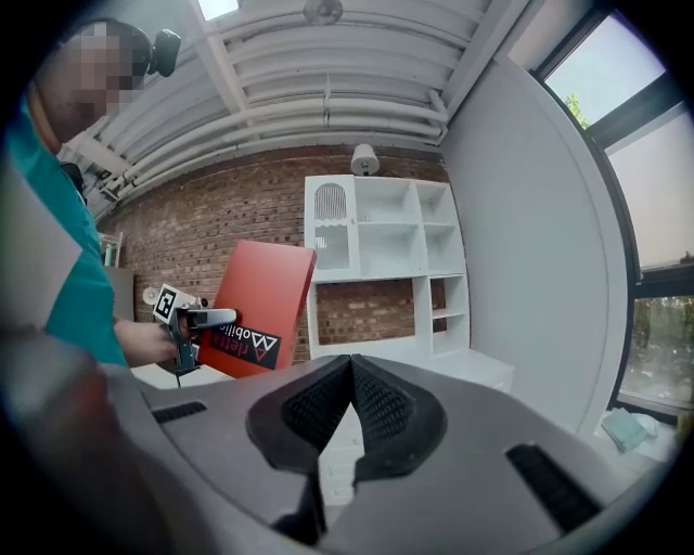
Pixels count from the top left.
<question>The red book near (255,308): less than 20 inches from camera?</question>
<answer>Yes</answer>
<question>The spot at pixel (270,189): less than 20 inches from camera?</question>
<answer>No</answer>
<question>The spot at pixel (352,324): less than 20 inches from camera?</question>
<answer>No</answer>
